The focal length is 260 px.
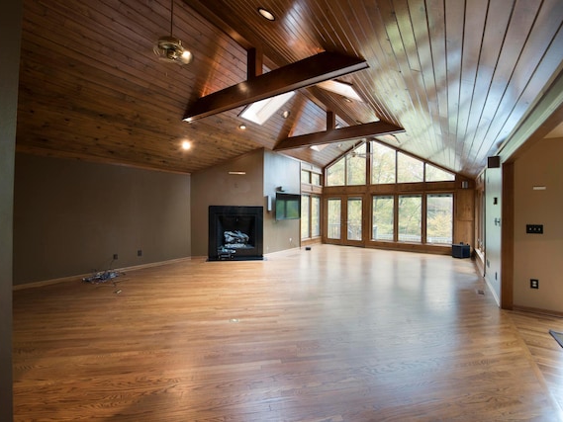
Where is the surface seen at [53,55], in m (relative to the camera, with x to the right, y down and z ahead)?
(-2.51, -1.72, 2.95)

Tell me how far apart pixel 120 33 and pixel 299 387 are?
401cm

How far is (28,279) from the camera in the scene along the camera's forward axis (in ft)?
14.5

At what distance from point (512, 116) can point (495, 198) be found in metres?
1.95

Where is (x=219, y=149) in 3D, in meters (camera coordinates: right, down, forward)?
(-1.50, -1.48, 6.38)

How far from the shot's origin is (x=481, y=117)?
111 inches

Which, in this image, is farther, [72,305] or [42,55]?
[72,305]

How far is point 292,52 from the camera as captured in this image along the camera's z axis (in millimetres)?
3569

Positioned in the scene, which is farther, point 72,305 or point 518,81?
point 72,305

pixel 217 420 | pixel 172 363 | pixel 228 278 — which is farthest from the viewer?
pixel 228 278

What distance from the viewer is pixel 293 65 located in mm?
3414

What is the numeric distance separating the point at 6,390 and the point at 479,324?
4004 mm

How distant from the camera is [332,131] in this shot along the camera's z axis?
614 cm

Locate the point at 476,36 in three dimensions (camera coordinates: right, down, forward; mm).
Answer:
(1157, -1038, 1535)

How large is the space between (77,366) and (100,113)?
3.43m

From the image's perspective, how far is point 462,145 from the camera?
439 cm

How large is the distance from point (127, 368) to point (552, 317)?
489cm

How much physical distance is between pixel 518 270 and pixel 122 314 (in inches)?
209

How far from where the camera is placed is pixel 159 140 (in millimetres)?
5161

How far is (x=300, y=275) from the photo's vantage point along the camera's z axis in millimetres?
5396

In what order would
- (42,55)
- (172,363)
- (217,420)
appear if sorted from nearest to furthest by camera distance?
(217,420), (172,363), (42,55)

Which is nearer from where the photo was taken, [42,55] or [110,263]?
[42,55]

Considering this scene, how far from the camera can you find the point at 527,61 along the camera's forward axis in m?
1.62
